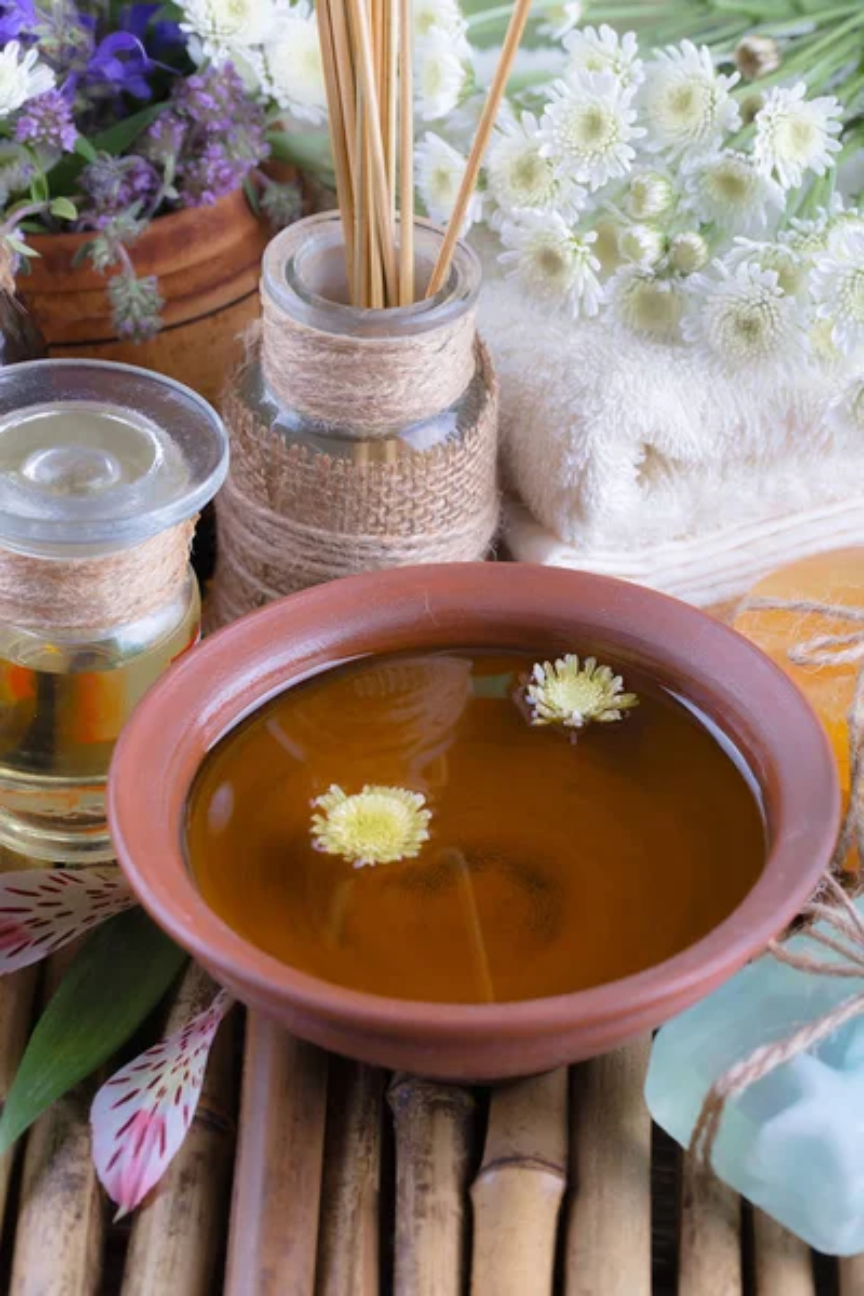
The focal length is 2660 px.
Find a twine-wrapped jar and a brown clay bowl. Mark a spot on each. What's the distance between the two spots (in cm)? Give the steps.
Twine-wrapped jar: pixel (353, 428), depth ≈ 54.7 cm
Brown clay bowl: pixel (467, 623), depth ≈ 51.5 cm
Difference in the image plane ≈ 4.7 cm
Depth difference = 54.7 − 51.5 = 3.2 cm
Total distance = √(difference in the image plane² + depth difference²) = √(4.7² + 3.2²) = 5.7 cm
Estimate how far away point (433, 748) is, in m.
0.51
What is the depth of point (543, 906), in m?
0.47
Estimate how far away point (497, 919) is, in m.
0.47
